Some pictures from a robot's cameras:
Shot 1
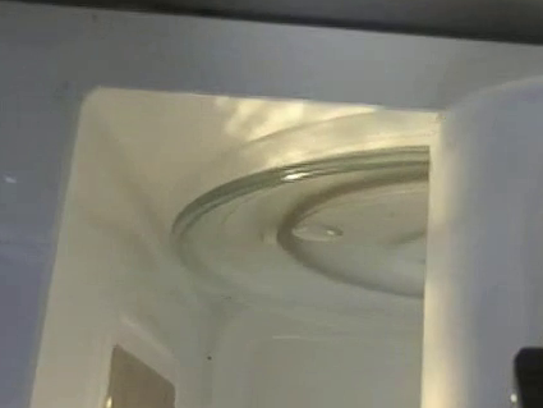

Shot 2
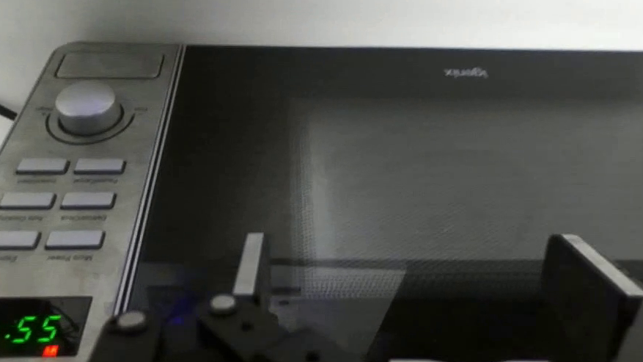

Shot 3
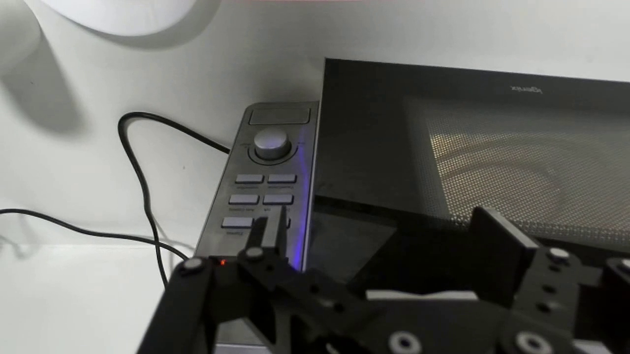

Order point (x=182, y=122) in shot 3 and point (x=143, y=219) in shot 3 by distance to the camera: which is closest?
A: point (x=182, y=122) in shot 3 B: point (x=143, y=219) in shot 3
A: point (x=182, y=122) in shot 3
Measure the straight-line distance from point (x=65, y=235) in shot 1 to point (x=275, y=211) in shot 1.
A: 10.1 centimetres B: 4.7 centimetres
A: 10.1 centimetres
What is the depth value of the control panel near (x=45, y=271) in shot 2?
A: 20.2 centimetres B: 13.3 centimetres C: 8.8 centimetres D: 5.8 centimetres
A: 20.2 centimetres
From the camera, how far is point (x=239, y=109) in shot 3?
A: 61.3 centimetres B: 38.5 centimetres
B: 38.5 centimetres
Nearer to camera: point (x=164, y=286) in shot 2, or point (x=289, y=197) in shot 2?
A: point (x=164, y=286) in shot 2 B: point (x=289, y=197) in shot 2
A: point (x=164, y=286) in shot 2
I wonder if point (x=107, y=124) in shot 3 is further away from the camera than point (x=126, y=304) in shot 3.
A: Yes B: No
B: No
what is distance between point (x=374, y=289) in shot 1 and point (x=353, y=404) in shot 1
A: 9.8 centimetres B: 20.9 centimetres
A: 9.8 centimetres
